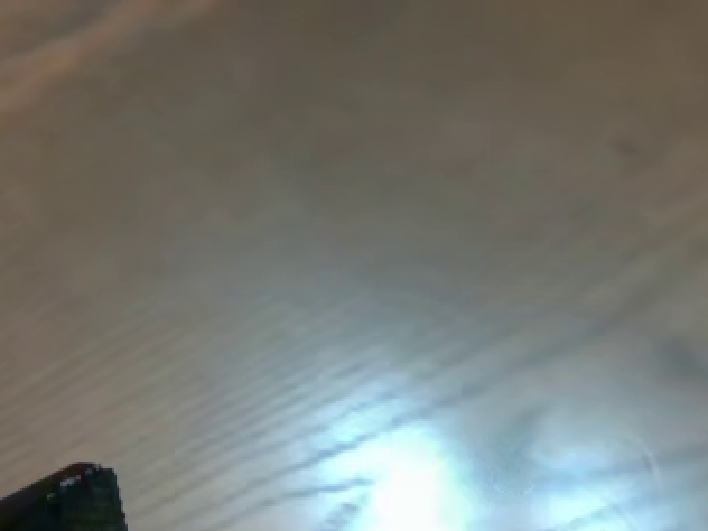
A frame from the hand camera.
Need depth of the surface at (x=496, y=384) from the camera. Tell me briefly.
Answer: 268 mm from the camera.
From the camera, how far is the surface at (x=471, y=328)? Answer in a sentence.
Answer: Its depth is about 263 mm.
does the surface at (x=496, y=525) sit closer to the lens than the surface at (x=525, y=88) does
Answer: No
How far is the surface at (x=476, y=278) from me, looking through this camera? Answer in a sentence.
Answer: The surface at (x=476, y=278) sits about 258 mm away.
Tell me which of the surface at (x=355, y=471) and the surface at (x=485, y=57) is more distant from the lens. Answer in a sentence.
Answer: The more distant is the surface at (x=355, y=471).
Please compute the straight-line distance between the surface at (x=525, y=88) and the surface at (x=476, y=278). Tell me briefly.
Answer: 69 mm or so.
